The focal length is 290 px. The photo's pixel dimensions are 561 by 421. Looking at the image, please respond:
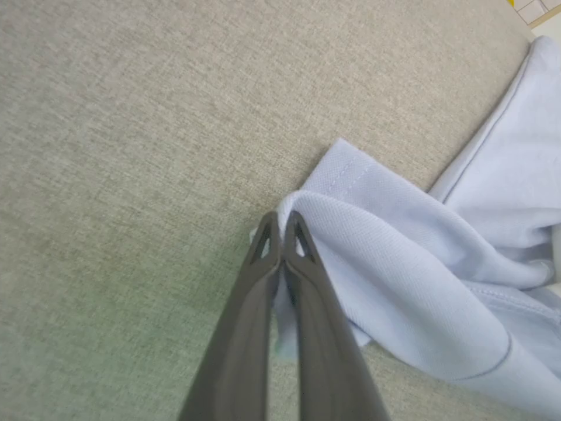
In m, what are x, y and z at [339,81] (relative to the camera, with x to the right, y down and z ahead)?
(0.029, -0.064, 0.139)

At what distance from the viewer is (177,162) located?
10.5 centimetres

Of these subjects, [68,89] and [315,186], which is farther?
[315,186]

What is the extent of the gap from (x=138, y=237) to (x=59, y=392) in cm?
5.7

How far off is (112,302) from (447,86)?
212 millimetres

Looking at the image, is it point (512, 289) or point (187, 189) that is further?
point (512, 289)

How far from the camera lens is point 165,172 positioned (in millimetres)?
103

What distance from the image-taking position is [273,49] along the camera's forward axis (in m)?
0.126

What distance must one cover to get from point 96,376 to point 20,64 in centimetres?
10.9

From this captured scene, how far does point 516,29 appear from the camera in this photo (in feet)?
0.810

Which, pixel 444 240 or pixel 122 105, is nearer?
pixel 122 105

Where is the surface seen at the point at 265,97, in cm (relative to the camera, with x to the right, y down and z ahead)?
(-0.7, -5.0, 12.2)

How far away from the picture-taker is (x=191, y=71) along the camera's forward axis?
4.33 inches

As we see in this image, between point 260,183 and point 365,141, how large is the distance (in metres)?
0.061

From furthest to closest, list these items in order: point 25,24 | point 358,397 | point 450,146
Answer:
point 450,146, point 25,24, point 358,397

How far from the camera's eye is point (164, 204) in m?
0.103

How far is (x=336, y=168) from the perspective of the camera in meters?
0.128

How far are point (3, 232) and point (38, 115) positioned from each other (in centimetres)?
4.0

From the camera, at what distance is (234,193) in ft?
0.370

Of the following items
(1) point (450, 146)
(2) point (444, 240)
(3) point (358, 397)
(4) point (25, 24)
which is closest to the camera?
(3) point (358, 397)

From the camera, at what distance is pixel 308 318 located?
6.8cm

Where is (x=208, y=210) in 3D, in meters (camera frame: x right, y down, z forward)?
(-0.028, 0.000, 0.108)

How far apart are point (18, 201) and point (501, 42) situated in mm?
328
